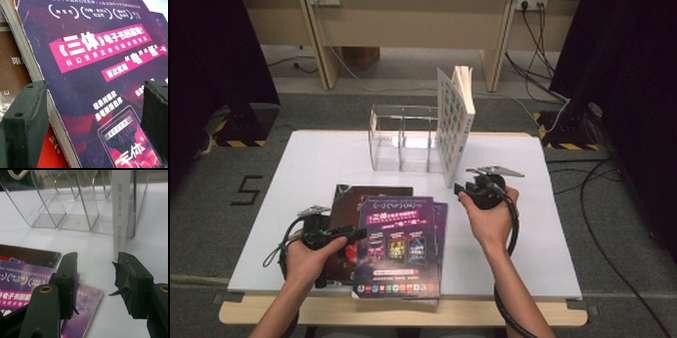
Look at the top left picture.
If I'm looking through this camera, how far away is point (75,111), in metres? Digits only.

0.134

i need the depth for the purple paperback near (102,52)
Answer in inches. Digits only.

7.0

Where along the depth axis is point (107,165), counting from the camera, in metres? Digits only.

0.130

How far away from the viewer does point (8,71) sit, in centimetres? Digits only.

14.5

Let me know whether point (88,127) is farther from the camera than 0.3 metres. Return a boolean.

false

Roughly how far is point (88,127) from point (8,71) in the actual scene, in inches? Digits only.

2.6

